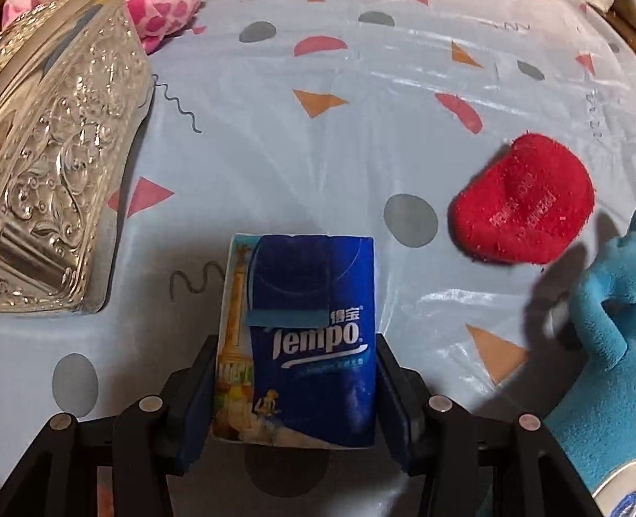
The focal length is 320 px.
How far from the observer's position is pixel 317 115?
17.4 cm

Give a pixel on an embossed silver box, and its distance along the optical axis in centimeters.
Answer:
(25, 164), 7.3 centimeters

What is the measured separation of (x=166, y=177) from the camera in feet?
0.52

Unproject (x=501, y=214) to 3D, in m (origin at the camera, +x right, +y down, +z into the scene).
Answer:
(0.087, -0.020, 0.132)

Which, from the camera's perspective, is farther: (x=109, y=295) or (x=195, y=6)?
(x=195, y=6)

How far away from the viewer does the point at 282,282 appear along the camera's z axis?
0.10m

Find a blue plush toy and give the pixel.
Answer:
(628,341)

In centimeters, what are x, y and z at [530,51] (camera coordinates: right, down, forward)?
(21.3, -19.9, 21.1)

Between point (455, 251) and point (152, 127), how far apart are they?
19.3 cm

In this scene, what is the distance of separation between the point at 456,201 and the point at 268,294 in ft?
0.34

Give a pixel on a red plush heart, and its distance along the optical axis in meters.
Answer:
(521, 200), 0.130 meters

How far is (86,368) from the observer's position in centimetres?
11.6

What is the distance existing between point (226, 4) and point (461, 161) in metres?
0.29

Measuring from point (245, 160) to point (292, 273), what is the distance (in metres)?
0.09

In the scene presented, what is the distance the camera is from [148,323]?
0.13 m

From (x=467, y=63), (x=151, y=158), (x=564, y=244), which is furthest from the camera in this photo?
(x=467, y=63)

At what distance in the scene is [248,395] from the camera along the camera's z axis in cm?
8.8

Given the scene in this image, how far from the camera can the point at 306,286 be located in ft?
0.33

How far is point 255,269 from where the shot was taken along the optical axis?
0.342ft

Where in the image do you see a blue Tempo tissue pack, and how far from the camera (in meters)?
[301,341], 0.094 meters

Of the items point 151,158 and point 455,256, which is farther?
point 151,158
